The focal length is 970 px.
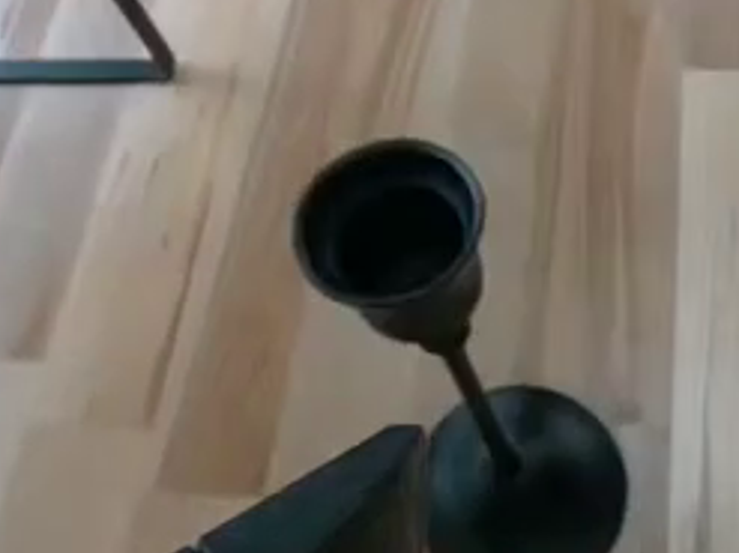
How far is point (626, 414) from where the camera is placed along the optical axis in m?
0.31

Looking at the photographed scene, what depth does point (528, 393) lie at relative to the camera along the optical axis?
0.32m

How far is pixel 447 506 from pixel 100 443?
0.411ft

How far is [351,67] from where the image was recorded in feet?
1.32

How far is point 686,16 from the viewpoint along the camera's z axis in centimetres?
37.4

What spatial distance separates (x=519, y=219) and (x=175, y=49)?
0.17 metres

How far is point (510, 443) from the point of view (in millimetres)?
297

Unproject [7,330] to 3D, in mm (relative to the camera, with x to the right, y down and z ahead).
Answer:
(-128, 20, 386)

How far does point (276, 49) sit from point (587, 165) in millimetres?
141

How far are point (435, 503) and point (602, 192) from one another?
128mm

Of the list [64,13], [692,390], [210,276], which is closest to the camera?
[692,390]

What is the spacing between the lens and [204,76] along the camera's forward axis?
1.375 ft

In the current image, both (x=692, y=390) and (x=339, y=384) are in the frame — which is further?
(x=339, y=384)

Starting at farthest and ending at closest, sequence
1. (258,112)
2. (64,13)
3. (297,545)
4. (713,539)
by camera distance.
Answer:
(64,13) → (258,112) → (713,539) → (297,545)

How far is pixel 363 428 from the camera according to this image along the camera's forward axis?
0.33 meters

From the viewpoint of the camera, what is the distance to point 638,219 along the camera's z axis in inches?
13.38

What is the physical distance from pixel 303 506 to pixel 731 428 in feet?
0.80

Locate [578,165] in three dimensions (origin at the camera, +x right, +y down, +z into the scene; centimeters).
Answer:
(7.8, -4.1, 35.6)

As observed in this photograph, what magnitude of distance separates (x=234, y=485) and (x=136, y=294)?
86 mm

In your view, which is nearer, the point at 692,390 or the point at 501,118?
the point at 692,390

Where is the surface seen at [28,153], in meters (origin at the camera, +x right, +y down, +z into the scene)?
(-0.131, -0.048, 0.422)

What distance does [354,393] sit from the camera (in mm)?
339
